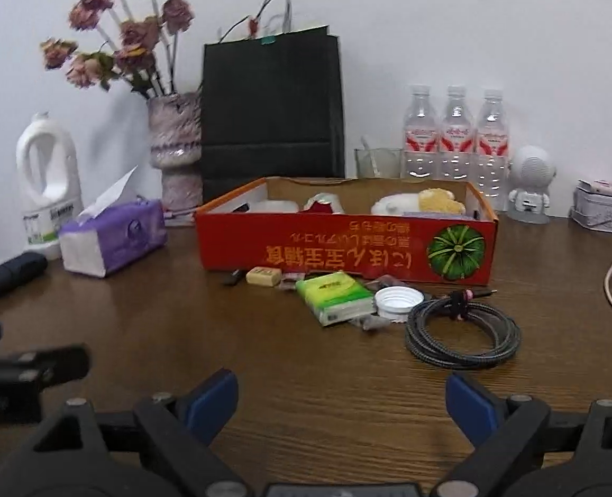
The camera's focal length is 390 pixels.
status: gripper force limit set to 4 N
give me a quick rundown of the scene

A dark wooden table against a white wall holds an open box with various items in it, plus a coiled cable and a few small things in front. Along the back and sides are a vase of dried-looking flowers, a black bag, some bottles, a tissue pack and a small white figure. Gripper parts with blue pads show along the bottom edge.

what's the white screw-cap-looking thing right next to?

It's next to the green and yellow packet, with the coiled cable on its other side.

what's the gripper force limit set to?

4 N

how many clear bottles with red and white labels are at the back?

There are three of them.

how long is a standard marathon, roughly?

About 42.2 km

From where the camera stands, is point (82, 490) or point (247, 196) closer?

Point (82, 490) is in front.

